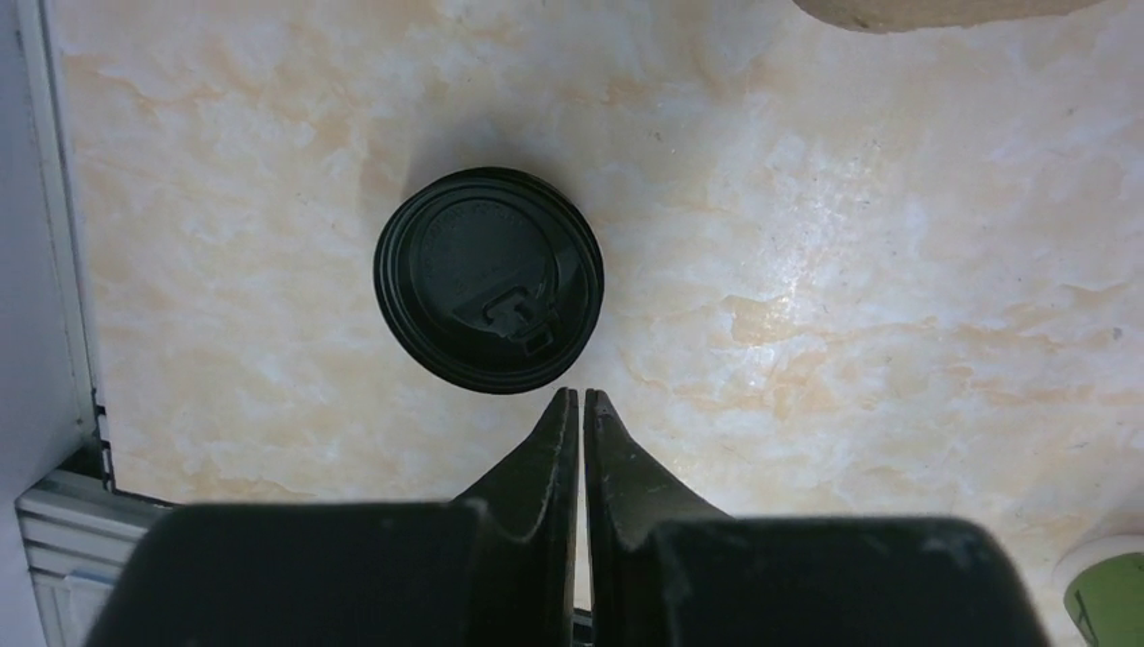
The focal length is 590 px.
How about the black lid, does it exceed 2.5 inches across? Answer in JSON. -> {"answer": true}
